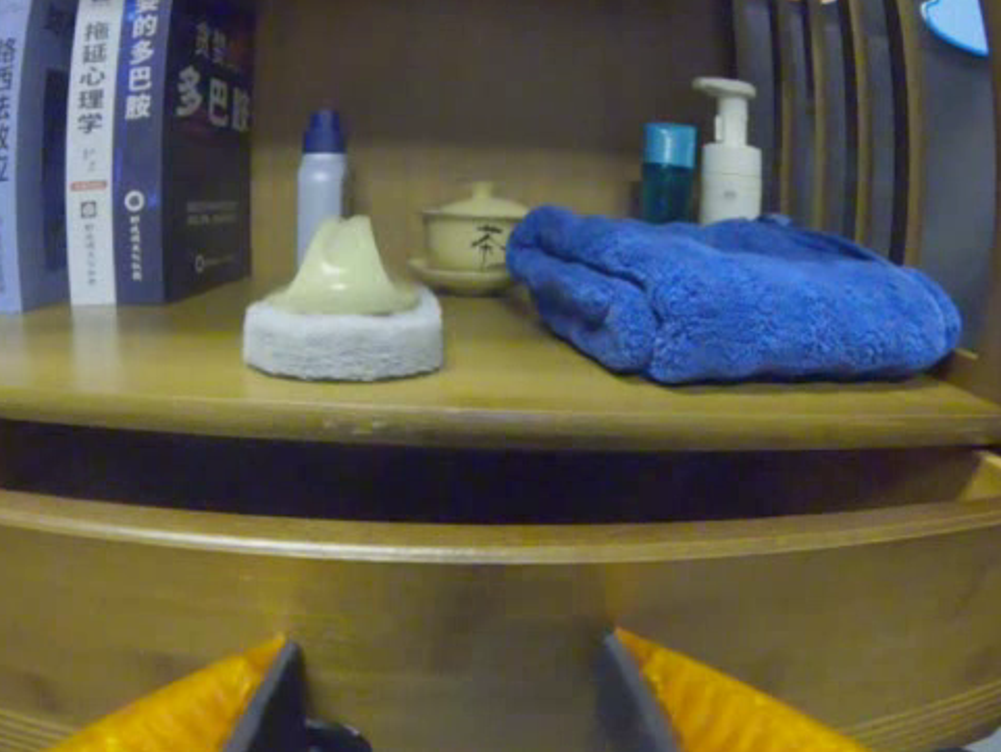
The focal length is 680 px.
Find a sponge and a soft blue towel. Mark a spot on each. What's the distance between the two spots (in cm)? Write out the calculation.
Sponge: pixel (315, 346), depth ≈ 21.4 cm
Soft blue towel: pixel (748, 298), depth ≈ 21.3 cm
Difference across the image ≈ 14.4 cm
Depth difference = 21.4 - 21.3 = 0.1 cm
Total distance = sqrt(difference across the image^2 + depth difference^2) = sqrt(14.4^2 + 0.1^2) = 14.4 cm
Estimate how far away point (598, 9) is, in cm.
45.3
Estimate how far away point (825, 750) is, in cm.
8.3
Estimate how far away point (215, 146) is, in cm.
41.8
